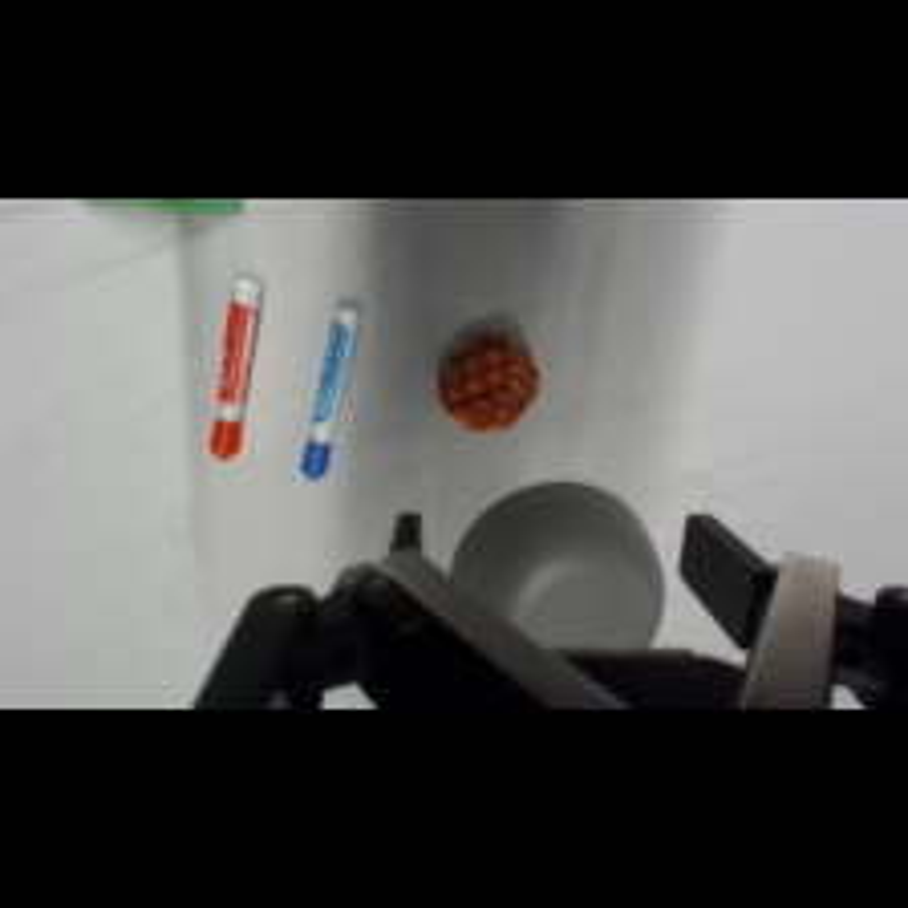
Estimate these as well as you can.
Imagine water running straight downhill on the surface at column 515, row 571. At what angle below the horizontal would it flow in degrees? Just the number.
40
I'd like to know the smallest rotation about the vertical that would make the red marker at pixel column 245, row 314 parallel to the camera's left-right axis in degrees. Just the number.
76
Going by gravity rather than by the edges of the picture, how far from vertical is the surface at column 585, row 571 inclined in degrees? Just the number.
74
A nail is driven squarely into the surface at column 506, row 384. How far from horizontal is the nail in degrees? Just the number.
84
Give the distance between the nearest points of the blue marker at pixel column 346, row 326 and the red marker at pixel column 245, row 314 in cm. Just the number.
4.2
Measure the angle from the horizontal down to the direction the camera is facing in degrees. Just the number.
73
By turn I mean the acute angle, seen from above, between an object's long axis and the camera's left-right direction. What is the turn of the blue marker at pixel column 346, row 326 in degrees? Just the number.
74
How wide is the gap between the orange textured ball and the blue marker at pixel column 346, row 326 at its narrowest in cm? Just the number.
6.0
